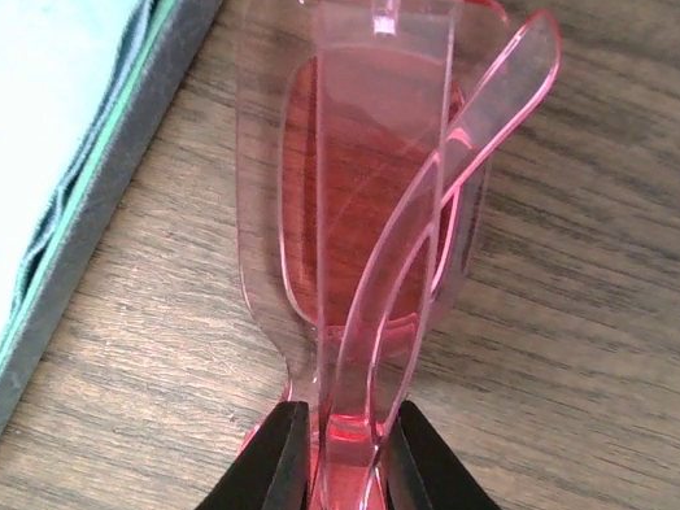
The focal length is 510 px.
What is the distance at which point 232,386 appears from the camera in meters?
0.11

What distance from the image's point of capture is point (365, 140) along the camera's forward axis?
0.09 m

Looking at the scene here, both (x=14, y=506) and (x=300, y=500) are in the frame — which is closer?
(x=300, y=500)

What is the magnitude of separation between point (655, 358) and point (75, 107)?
0.408 ft

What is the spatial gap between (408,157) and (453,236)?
0.058ft

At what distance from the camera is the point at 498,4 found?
0.09 metres

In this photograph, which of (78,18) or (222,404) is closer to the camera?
(78,18)

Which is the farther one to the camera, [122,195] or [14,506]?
[14,506]

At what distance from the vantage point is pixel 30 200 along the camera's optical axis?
10.2cm

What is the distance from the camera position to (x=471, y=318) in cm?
10.3

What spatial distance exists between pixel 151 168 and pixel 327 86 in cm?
3.8

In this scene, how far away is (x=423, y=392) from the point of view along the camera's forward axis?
0.11 meters

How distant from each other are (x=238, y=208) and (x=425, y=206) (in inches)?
1.43

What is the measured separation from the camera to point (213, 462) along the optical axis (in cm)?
11.7

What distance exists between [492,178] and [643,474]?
0.241ft

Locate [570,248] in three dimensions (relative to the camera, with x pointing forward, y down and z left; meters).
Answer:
(0.097, -0.001, -0.044)

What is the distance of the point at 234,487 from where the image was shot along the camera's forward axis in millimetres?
63

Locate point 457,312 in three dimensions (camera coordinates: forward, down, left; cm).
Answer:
(10.2, 1.1, -2.4)

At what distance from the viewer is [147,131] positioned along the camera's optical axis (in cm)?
9.6

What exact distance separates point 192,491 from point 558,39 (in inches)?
4.85

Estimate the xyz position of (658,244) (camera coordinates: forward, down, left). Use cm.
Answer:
(9.6, -0.2, -6.0)
